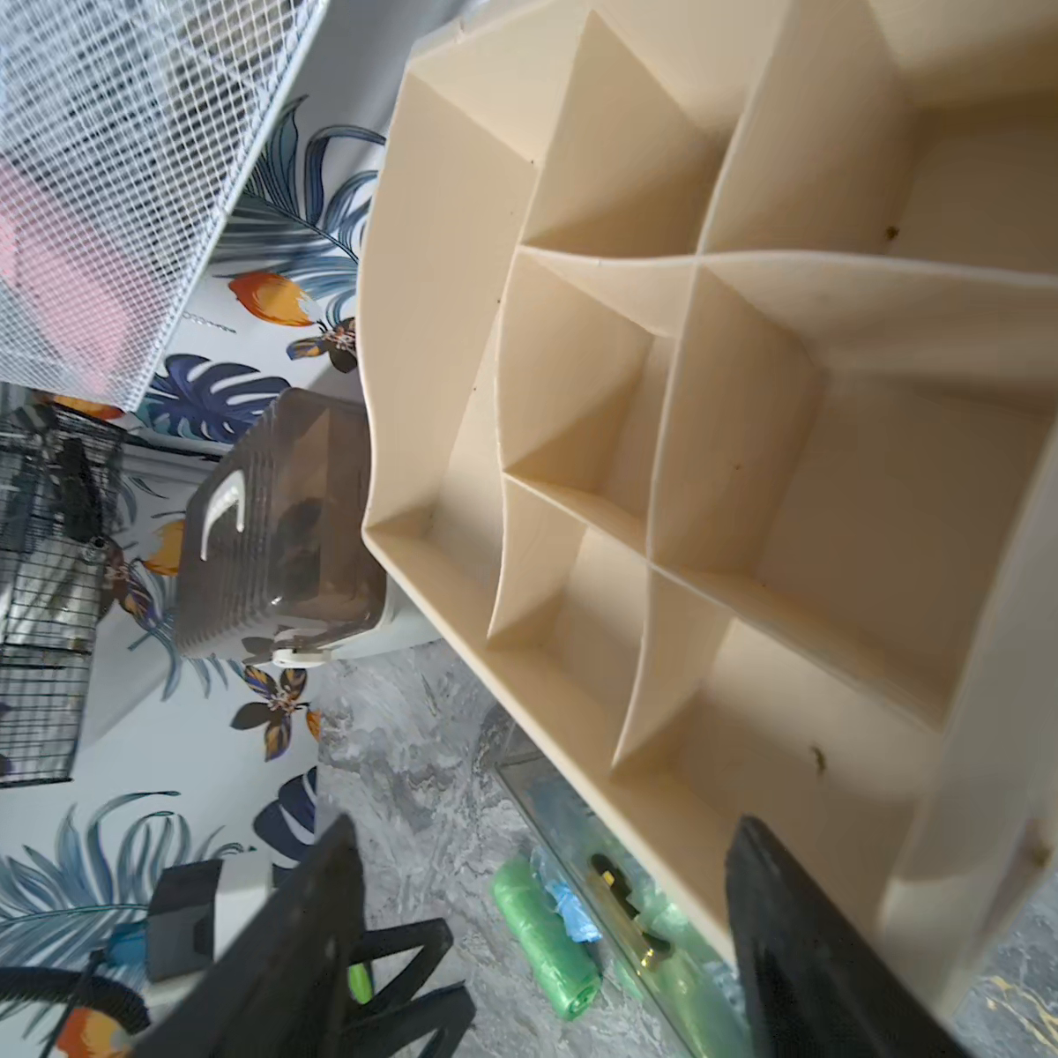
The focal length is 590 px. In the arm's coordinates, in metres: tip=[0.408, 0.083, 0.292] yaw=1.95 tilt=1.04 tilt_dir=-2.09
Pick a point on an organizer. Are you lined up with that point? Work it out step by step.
Organizer: pixel (828, 460)
Going straight down, the gripper lands at: (689, 824)
Offset right in the picture ≈ 0.031 m
Offset up in the picture ≈ 0.069 m
Picture right, in the arm's axes = (cos(yaw), sin(yaw)) = (cos(1.95), sin(1.95)) = (-0.370, 0.929)
Picture up, in the arm's axes = (-sin(yaw), cos(yaw)) = (-0.929, -0.370)
Move = offset right * picture right + offset up * picture up = 0.031 * (-0.370, 0.929) + 0.069 * (-0.929, -0.370) = (-0.076, 0.003) m
New position = tip + move = (0.408, 0.083) + (-0.076, 0.003) = (0.332, 0.086) m
Distance to move = sqrt((-0.076)^2 + 0.003^2) = 0.076 m
Lined up (within 0.02 m)? 0.076 >= 0.02, so no
